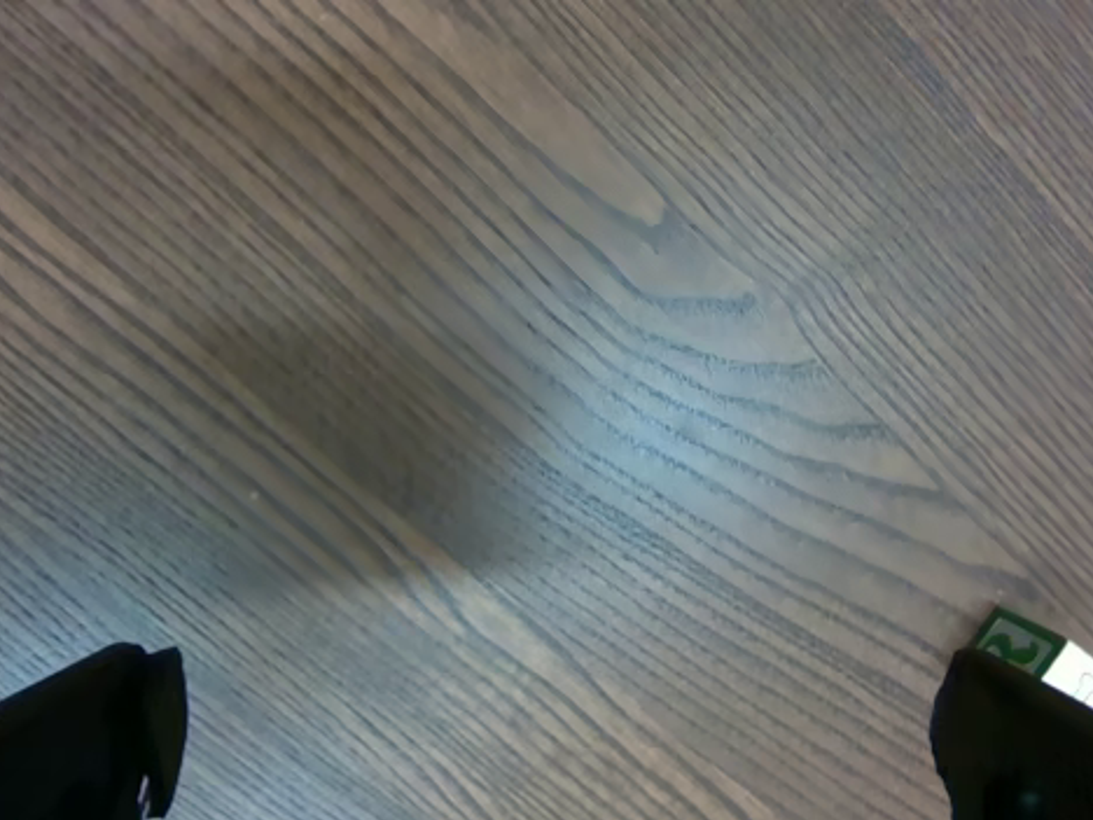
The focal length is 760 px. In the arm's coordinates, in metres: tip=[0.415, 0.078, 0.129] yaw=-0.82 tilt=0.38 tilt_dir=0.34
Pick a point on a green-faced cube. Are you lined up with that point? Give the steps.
Green-faced cube: pixel (1042, 655)
Where the gripper would land: (455, 486)
Gap right in the image: about 0.182 m
Gap up in the image: about -0.052 m
Image right, in the arm's axes = (cos(yaw), sin(yaw)) = (cos(-0.82), sin(-0.82)) = (0.682, -0.731)
Image up, in the arm's axes = (-sin(yaw), cos(yaw)) = (0.731, 0.682)
Move = gap right * image right + gap up * image up = 0.182 * (0.682, -0.731) + (-0.052) * (0.731, 0.682) = (0.086, -0.169) m
New position = tip + move = (0.415, 0.078) + (0.086, -0.169) = (0.501, -0.091) m
Distance to move = sqrt(0.086^2 + (-0.169)^2) = 0.190 m
Lined up (within 0.02 m)? 0.190 >= 0.02, so no
